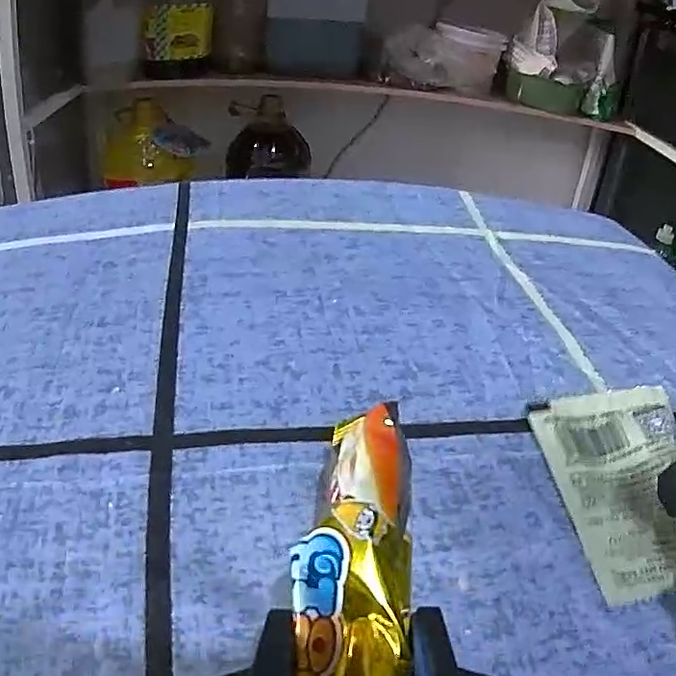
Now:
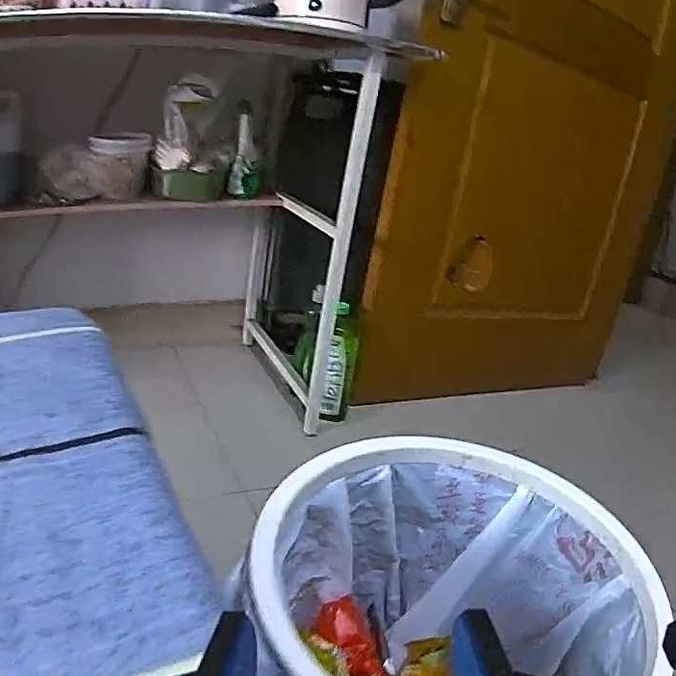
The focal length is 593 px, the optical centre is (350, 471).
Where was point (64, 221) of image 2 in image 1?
[391, 106]
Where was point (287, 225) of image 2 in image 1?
[629, 154]
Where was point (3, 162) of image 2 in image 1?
[348, 32]
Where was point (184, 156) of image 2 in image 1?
[548, 63]
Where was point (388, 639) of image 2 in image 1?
out of view
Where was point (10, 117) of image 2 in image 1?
out of view
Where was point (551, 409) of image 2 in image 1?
out of view
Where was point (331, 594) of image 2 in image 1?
out of view
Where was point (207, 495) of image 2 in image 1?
hidden
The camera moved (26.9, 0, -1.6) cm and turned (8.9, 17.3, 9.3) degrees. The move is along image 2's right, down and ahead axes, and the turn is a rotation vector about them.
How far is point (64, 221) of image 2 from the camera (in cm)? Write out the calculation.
In image 1: (391, 106)
Lens distortion: too large to triangulate
Depth by eye ≈ 105.0 cm
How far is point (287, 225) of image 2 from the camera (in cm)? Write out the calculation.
In image 1: (629, 154)
Lens distortion: too large to triangulate
Depth by eye ≈ 115.2 cm
